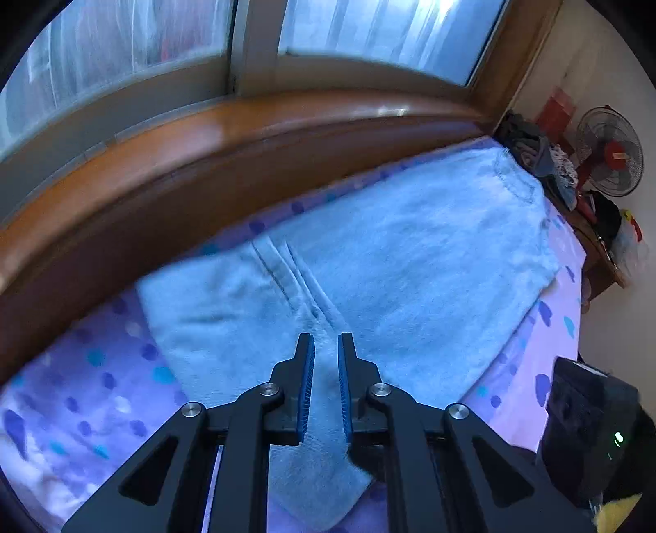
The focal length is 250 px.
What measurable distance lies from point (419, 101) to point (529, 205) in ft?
0.98

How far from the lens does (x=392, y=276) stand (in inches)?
8.23

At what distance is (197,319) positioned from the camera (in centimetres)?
14.8

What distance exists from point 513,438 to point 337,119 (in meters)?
0.35

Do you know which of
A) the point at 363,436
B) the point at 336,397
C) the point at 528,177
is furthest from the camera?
the point at 528,177

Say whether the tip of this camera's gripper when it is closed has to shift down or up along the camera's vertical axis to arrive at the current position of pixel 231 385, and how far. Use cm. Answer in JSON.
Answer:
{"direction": "down", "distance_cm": 3.3}

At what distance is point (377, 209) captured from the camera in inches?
9.55

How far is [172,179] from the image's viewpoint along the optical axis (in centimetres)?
13.4

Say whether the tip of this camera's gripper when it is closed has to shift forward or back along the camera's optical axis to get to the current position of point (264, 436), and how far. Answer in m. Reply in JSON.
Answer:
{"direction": "back", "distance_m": 0.072}

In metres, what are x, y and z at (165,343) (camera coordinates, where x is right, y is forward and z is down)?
(-0.103, 0.132, 0.043)

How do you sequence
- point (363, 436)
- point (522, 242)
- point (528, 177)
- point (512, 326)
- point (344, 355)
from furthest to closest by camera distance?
point (528, 177) > point (522, 242) > point (512, 326) > point (344, 355) > point (363, 436)

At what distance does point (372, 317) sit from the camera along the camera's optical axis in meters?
0.19

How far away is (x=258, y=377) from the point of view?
0.14 m

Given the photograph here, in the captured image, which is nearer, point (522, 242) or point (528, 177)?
point (522, 242)

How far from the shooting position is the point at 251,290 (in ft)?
0.56

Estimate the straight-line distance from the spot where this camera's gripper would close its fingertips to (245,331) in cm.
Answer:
5.8

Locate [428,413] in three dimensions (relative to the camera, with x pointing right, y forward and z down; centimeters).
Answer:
(3.1, 6.6, 4.3)

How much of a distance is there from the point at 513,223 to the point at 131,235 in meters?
0.47

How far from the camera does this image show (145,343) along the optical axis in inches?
5.50

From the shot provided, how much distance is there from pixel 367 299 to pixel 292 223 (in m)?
0.09

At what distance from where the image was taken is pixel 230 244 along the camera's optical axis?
0.20 meters

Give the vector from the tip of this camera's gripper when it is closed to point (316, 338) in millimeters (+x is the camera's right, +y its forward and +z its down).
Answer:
(-7, 38, 9)

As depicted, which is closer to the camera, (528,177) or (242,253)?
(242,253)

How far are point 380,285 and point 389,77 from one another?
0.36m

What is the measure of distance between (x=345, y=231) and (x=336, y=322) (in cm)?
8.5

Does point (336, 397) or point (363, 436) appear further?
point (336, 397)

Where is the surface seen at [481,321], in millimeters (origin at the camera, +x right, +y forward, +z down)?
(147, 206, 44)
